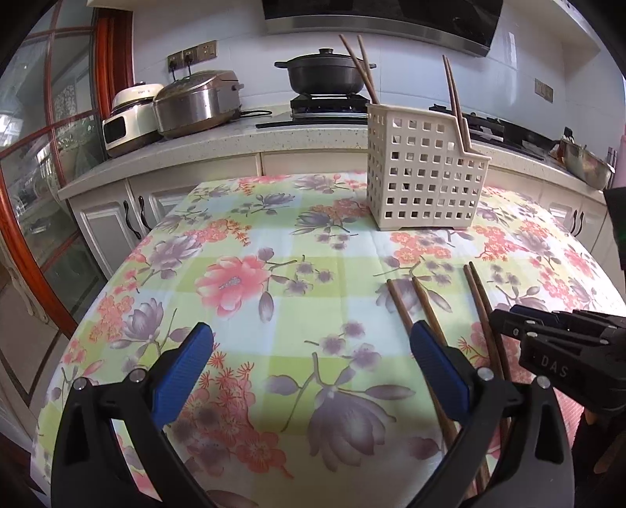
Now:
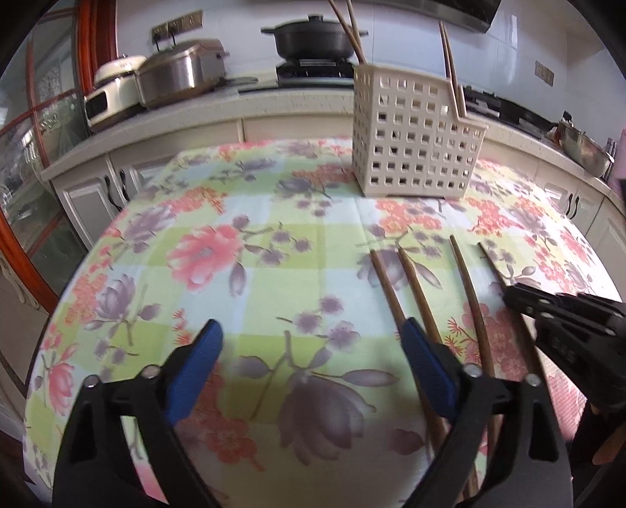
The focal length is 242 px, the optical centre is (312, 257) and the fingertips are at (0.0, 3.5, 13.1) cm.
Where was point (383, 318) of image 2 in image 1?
[400, 339]
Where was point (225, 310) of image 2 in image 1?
[255, 334]
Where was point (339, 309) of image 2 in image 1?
[360, 333]
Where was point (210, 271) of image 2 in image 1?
[239, 299]
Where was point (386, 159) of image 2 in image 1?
[399, 194]
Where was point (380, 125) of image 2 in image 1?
[393, 163]
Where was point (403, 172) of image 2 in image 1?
[415, 206]
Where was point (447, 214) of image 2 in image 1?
[456, 243]
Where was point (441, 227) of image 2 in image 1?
[450, 256]
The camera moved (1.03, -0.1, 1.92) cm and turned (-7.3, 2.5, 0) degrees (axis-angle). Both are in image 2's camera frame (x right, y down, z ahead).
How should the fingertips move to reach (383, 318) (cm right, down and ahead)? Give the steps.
Match in image 1: (400, 339)
Lens distortion: too large to triangulate
Depth by eye ≈ 15.6 cm
Right of the camera ≈ 4.9 cm
Down from the camera ≈ 4.2 cm
Offset = (right, down, depth) - fingertips = (4.9, 4.2, 15.6) - (0.0, 3.5, 13.1) = (4.9, 0.7, 2.5) cm
Would the fingertips close on that exact spot? no
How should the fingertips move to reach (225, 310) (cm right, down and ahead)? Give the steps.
Match in image 1: (255, 334)
Lens distortion: too large to triangulate
Depth by eye ≈ 16.2 cm
Right of the camera ≈ -6.2 cm
Down from the camera ≈ 3.8 cm
Offset = (right, down, depth) - fingertips = (-6.2, 3.8, 16.2) - (0.0, 3.5, 13.1) = (-6.2, 0.3, 3.1) cm
Would the fingertips close on that exact spot? no
